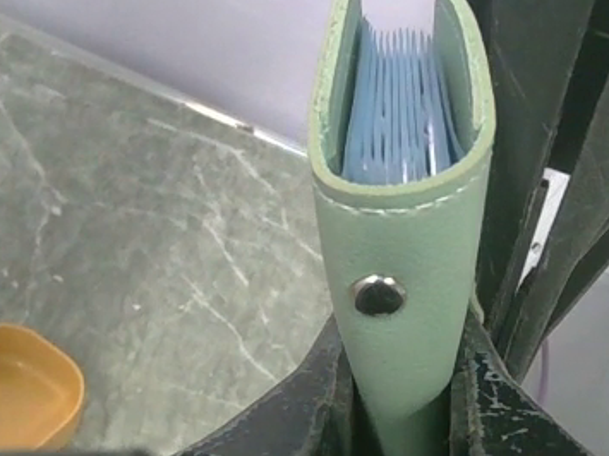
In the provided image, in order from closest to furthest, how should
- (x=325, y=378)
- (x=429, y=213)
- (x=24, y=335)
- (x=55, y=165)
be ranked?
(x=429, y=213) → (x=325, y=378) → (x=24, y=335) → (x=55, y=165)

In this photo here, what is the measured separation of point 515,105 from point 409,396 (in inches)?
2.57

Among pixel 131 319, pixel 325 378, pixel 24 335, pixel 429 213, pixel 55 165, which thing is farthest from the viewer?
pixel 55 165

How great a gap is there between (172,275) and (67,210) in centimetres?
11.2

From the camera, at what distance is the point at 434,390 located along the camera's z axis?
10.1 centimetres

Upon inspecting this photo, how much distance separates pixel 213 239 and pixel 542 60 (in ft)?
2.025

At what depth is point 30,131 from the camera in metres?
0.771

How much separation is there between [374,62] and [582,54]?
4.5 centimetres

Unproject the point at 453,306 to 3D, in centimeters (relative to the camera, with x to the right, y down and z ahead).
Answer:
(2.0, 1.0, 9.7)

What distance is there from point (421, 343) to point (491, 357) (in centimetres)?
1.9

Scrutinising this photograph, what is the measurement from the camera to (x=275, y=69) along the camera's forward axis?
84.9 cm

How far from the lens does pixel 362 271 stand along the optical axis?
0.090m

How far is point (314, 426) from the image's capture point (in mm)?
88

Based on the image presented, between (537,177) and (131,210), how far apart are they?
0.630 m

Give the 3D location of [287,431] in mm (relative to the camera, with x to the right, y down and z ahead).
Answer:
(-2, 23, 86)

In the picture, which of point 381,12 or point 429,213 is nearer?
point 429,213

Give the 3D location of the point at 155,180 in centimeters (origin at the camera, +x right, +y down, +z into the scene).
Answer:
(-14.0, -4.6, 76.7)

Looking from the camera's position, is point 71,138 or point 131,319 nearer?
point 131,319

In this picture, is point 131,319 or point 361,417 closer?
point 361,417

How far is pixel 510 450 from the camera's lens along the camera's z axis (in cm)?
7.7

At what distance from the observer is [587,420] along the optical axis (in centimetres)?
69.0

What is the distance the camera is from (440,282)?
9.2 centimetres

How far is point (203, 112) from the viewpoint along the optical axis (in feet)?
2.791
